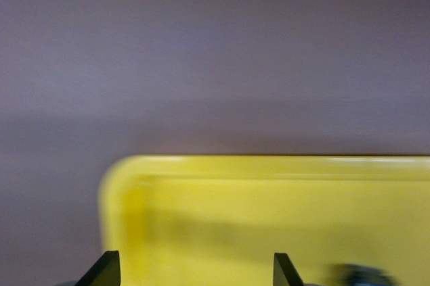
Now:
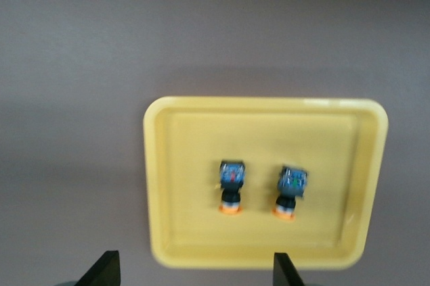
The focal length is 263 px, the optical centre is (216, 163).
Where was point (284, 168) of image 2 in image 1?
[353, 273]
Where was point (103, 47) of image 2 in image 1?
[42, 69]
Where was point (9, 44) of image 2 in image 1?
out of view
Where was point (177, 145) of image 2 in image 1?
[165, 228]
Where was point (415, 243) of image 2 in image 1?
out of view
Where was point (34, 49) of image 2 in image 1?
out of view
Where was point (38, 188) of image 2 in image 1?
out of view
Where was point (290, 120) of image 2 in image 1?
[362, 188]
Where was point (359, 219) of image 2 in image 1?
out of view
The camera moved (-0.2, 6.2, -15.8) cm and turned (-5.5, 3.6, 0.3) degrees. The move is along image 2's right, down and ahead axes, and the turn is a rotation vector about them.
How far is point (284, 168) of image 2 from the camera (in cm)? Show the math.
In image 1: (353, 273)
Lens distortion: small
Corrected for the turn = (353, 273) rotated by (5.5, -3.6, -0.3) degrees = (329, 241)
Disparity in y = 241 - 168 = 73 px
Pixels from centre = 241 - 163 = 78 px
Depth = (focal length * move down - pixels from centre * move ahead) / disparity = (263 * 6.2 - 78 * (-15.8)) / 73 = (1630.6 - (-1232.4)) / 73 = 2863 / 73 = 39.2 cm
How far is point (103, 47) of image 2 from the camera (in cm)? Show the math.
In image 1: (42, 69)
Lens distortion: small
Corrected for the turn = (42, 69) rotated by (5.5, -3.6, -0.3) degrees = (9, 35)
Disparity in x = 9 - 103 = -94 px
Pixels from centre = 9 - 216 = -207 px
Depth = (focal length * move right - pixels from centre * move ahead) / disparity = (263 * (-0.2) - (-207) * (-15.8)) / (-94) = (-52.6 - 3270.6) / (-94) = -3323.2 / (-94) = 35.4 cm
